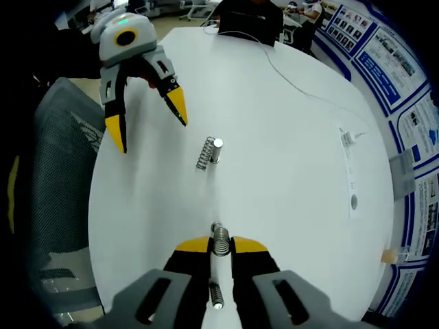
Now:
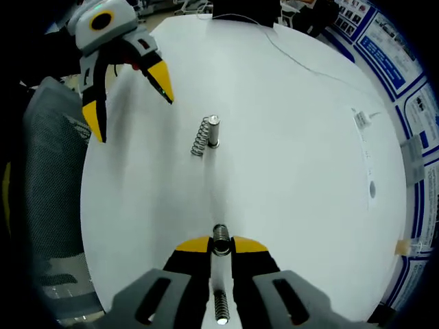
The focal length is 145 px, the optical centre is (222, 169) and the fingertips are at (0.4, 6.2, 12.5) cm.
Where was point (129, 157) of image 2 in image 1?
[140, 165]
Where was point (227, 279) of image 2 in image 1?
[226, 279]
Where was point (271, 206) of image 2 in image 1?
[262, 212]
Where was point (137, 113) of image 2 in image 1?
[147, 124]
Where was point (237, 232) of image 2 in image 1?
[233, 232]
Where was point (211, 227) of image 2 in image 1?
[210, 227]
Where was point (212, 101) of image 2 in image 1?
[215, 118]
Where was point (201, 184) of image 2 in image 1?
[203, 192]
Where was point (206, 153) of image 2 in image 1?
[208, 167]
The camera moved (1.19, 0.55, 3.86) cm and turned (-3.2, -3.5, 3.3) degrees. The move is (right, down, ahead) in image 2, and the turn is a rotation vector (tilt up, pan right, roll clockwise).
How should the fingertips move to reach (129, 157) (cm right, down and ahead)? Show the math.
Same point in image 1: (140, 165)
Lens distortion: too large to triangulate
Depth ≈ 17.1 cm
Right of the camera ≈ -12.7 cm
Down from the camera ≈ -1.7 cm
From the fingertips = (right, down, depth) − fingertips = (-12.7, -1.7, 17.1) − (0.4, 6.2, 12.5) = (-13.1, -7.9, 4.6) cm
Would closing now pinch that exact spot? no
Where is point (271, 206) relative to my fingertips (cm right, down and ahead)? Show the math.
Same point in image 1: (262, 212)
Lens distortion: small
With the camera's turn undone = (262, 212) rotated by (3.2, 3.5, -3.3) degrees = (273, 201)
Parallax in y = 201 − 206 = -5 px, too small to triangulate
Depth ≈ 17.1 cm
Right of the camera ≈ 6.3 cm
Down from the camera ≈ 4.7 cm
From the fingertips = (right, down, depth) − fingertips = (6.3, 4.7, 17.1) − (0.4, 6.2, 12.5) = (5.9, -1.5, 4.6) cm
Would closing now pinch that exact spot? no
